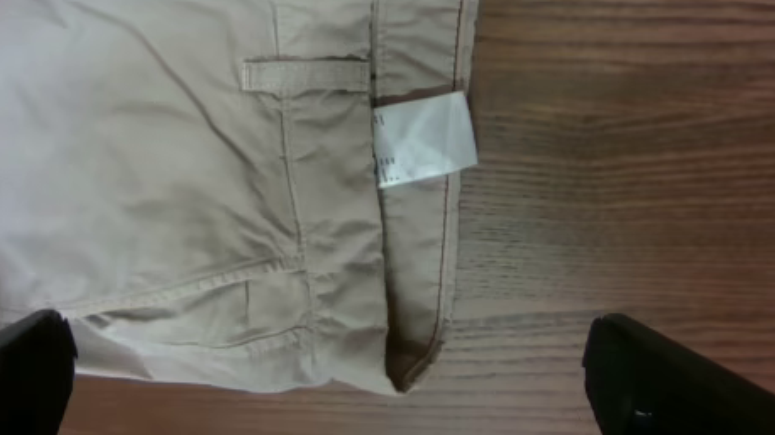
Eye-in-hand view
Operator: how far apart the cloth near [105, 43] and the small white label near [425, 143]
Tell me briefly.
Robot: From the cloth near [105, 43] to the small white label near [425, 143] it is 6.3 in.
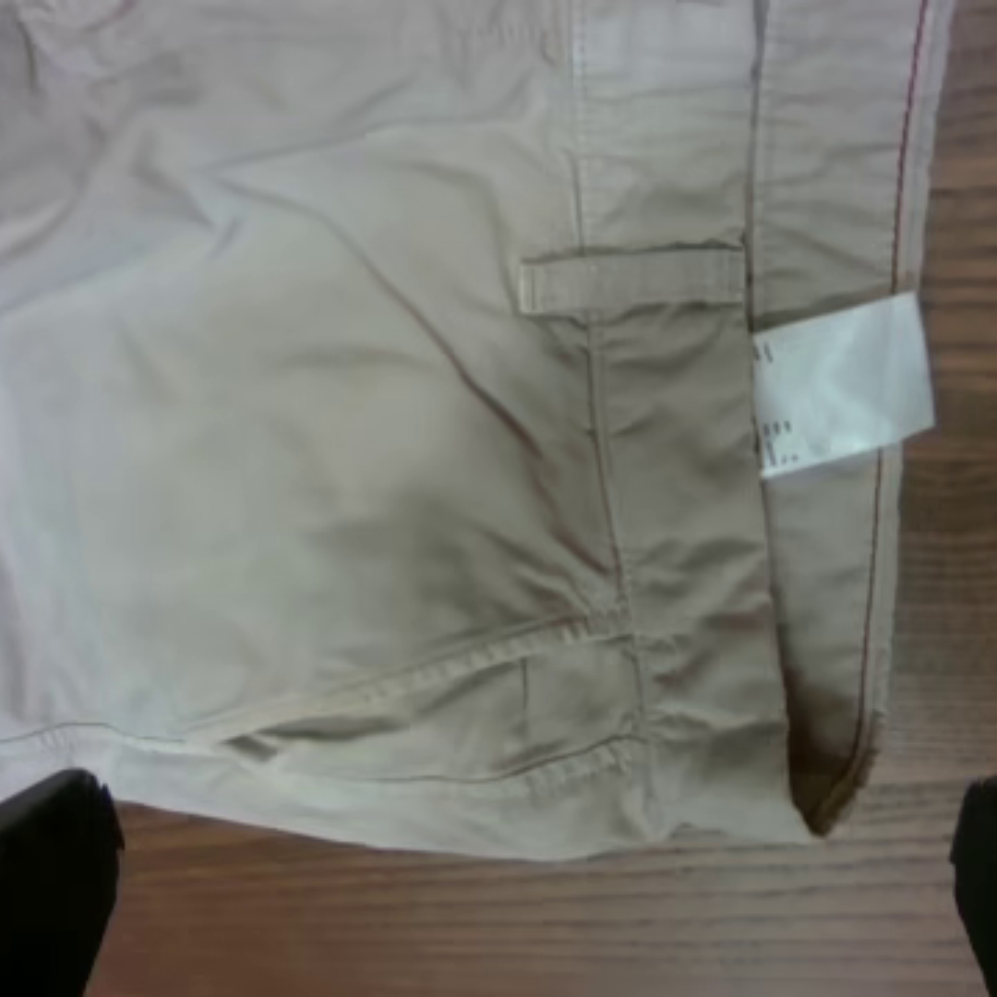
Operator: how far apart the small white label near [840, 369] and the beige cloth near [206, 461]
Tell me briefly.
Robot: From the small white label near [840, 369] to the beige cloth near [206, 461] it is 7.3 in.
